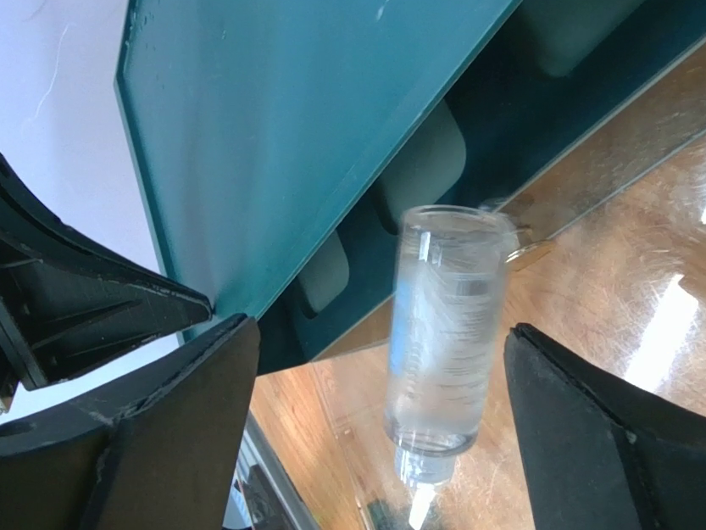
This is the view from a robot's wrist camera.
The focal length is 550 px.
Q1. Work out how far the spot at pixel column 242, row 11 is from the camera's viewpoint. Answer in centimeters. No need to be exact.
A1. Maybe 23 cm.

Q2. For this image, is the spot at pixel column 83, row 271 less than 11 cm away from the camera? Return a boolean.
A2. False

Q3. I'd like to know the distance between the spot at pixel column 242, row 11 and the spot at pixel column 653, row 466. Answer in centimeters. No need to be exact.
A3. Just about 22 cm.

